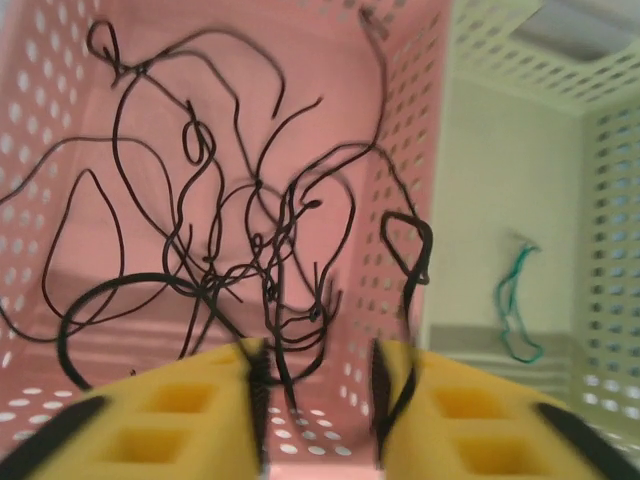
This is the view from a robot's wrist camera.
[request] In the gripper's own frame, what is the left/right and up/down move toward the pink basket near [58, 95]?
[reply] 5.5 inches left, 1.6 inches up.
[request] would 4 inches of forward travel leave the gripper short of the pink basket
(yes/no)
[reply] Yes.
